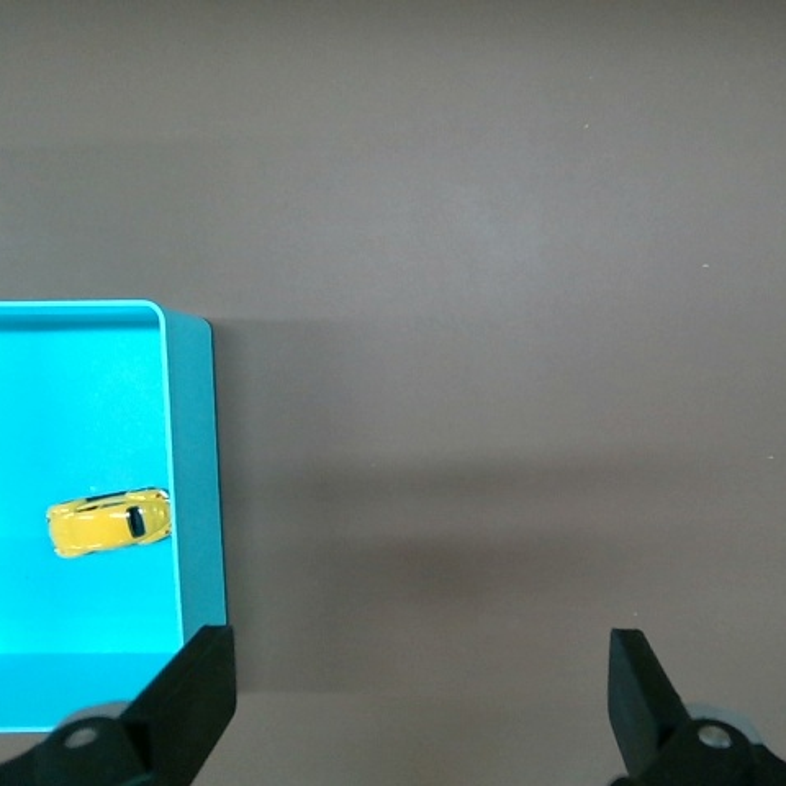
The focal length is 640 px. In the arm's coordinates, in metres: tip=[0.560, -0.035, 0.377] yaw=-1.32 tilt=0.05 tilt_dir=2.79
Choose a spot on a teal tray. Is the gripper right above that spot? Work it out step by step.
Teal tray: pixel (200, 493)
Spot straight below the gripper: (465, 416)
Error right in the image ≈ -0.207 m
Error up in the image ≈ -0.050 m
Image right, in the arm's axes = (cos(yaw), sin(yaw)) = (cos(-1.32), sin(-1.32)) = (0.248, -0.969)
Image up, in the arm's axes = (-sin(yaw), cos(yaw)) = (0.969, 0.248)
Move = error right × image right + error up × image up = -0.207 × (0.248, -0.969) + (-0.050) × (0.969, 0.248) = (-0.100, 0.188) m
Goal = tip + move = (0.560, -0.035) + (-0.100, 0.188) = (0.460, 0.153) m
Length of the move = √((-0.100)² + 0.188²) = 0.213 m
Lined up (within 0.02 m)? 0.213 ≥ 0.02, so no
